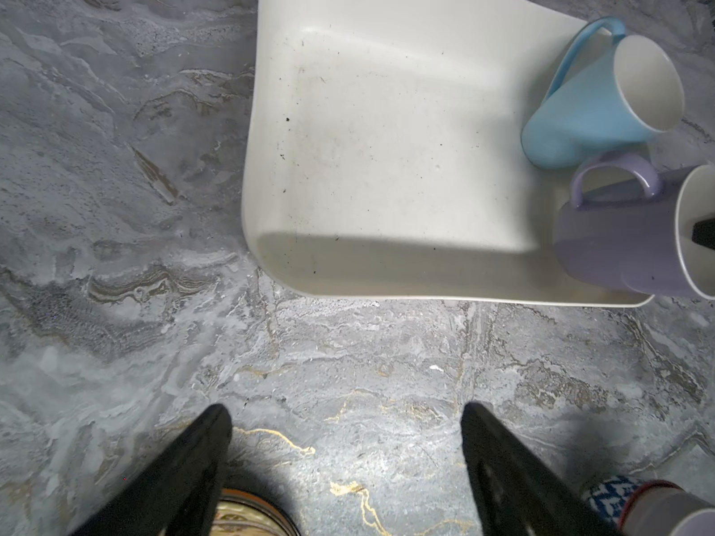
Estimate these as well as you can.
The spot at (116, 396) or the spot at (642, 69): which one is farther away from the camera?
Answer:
The spot at (642, 69)
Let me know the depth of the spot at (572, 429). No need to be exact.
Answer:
Approx. 33 cm
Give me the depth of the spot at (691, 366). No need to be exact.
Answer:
Approx. 39 cm
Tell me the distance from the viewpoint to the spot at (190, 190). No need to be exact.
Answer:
Approx. 24 cm
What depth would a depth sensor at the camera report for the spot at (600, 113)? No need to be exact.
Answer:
Approx. 25 cm
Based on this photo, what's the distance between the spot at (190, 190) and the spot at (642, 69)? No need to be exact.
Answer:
Approx. 40 cm
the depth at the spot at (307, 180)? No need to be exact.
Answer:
Approx. 27 cm
